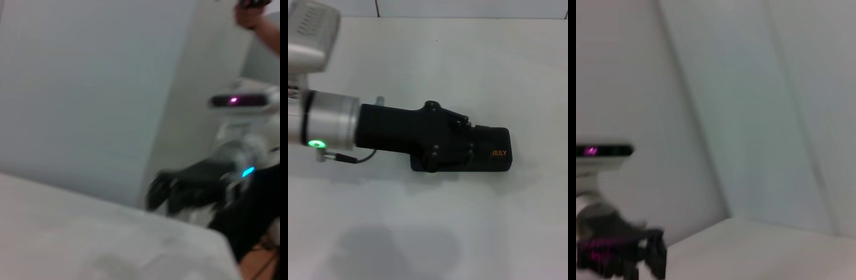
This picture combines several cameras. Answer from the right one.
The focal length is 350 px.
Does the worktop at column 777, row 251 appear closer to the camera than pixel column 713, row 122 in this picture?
Yes.
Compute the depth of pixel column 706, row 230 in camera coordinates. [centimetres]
101.9 cm.
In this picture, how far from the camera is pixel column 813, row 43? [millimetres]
662 mm.
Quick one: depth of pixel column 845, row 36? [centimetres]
60.8 cm.
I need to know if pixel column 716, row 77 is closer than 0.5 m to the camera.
No.
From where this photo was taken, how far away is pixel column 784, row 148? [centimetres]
81.4 cm.
